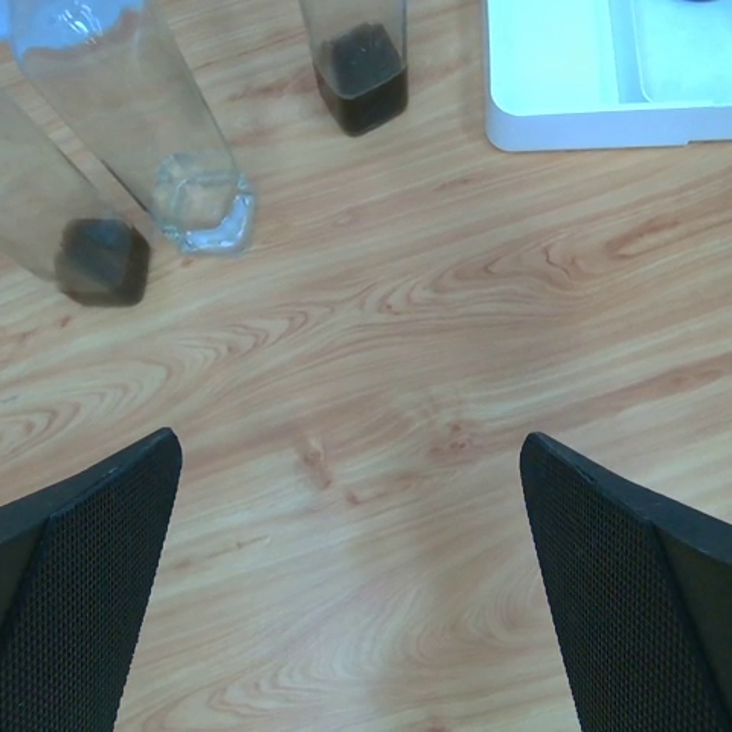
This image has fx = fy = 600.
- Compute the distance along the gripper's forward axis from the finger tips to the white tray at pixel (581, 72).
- 357 mm
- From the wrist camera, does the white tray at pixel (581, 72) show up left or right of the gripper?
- Right
